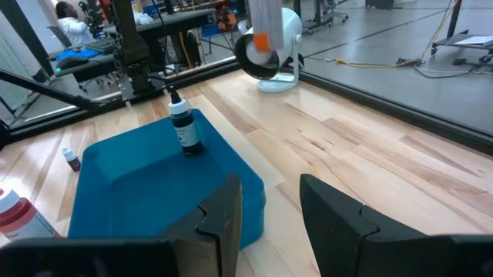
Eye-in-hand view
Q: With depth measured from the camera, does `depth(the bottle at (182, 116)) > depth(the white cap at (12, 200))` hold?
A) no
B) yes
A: B)
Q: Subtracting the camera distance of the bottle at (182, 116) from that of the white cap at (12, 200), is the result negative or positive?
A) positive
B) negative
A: B)
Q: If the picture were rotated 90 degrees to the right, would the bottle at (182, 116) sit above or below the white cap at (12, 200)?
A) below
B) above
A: A)
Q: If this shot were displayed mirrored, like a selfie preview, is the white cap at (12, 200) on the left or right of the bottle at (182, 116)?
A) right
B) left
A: A)
